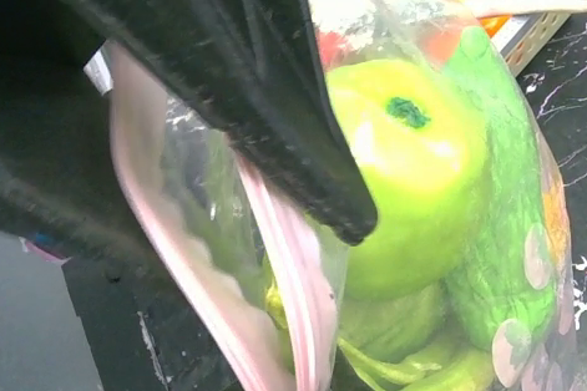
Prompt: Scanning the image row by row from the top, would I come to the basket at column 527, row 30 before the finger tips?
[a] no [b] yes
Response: [b] yes

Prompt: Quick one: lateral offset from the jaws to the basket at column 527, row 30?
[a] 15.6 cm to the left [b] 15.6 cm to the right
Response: [b] 15.6 cm to the right

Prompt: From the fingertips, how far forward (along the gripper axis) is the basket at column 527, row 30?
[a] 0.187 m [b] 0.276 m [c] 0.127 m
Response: [b] 0.276 m

